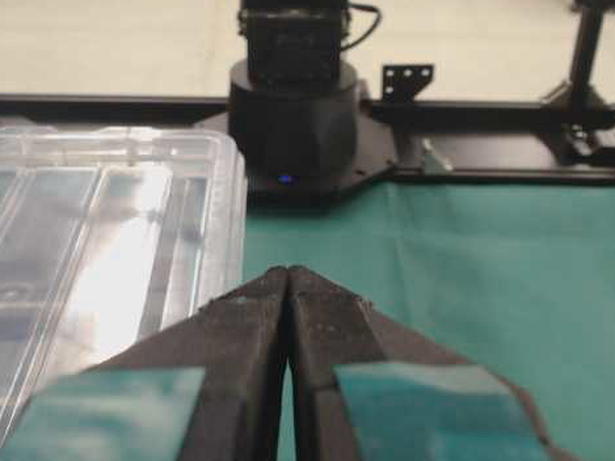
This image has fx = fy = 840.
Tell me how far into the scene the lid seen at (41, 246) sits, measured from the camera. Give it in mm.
approximately 474 millimeters
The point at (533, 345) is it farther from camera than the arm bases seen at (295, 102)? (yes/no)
no
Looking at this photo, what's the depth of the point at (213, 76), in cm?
approximately 298.8 centimeters
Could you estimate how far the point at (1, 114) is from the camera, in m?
approximately 0.906 meters
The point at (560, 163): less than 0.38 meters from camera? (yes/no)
no
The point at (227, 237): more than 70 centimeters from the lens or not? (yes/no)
no
